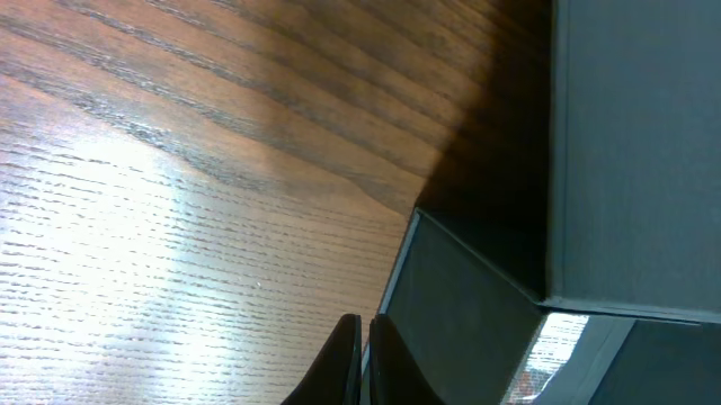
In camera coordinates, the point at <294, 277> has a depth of 6.5 in.
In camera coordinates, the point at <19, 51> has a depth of 4.3 in.
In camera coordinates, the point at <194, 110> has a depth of 5.1 in.
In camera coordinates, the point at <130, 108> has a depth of 4.8 in.
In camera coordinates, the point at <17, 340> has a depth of 5.5 in.
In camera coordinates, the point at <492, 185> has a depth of 7.1 in.
